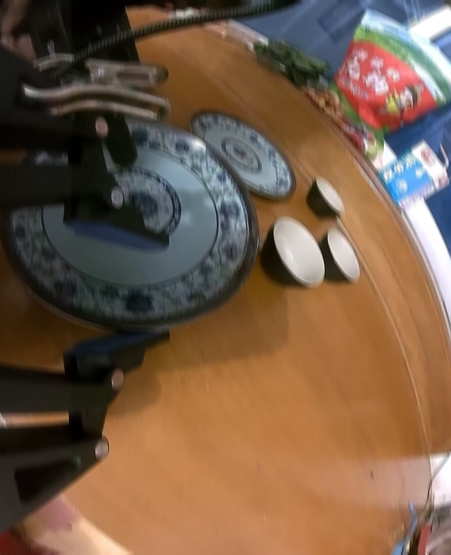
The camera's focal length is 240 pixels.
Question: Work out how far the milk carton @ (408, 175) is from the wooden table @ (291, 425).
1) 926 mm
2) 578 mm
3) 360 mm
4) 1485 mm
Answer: 3)

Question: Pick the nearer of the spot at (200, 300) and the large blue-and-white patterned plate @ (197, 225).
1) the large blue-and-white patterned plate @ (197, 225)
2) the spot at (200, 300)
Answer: 2)

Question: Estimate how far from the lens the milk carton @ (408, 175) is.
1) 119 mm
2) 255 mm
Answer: 2)

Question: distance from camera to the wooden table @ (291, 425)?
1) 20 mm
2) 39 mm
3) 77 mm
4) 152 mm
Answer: 4)

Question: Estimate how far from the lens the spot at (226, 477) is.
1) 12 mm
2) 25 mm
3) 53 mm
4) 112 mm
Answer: 4)

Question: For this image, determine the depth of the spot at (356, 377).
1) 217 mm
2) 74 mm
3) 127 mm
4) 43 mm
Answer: 1)

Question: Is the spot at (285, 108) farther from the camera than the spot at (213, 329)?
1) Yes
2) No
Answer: 1)

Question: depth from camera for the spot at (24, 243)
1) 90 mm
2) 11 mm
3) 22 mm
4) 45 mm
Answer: 1)

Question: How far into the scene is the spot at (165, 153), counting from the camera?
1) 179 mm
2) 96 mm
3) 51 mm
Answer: 1)

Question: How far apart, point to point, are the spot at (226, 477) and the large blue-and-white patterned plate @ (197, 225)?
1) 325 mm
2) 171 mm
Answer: 2)

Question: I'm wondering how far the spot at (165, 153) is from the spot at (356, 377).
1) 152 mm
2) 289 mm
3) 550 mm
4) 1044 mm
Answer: 2)

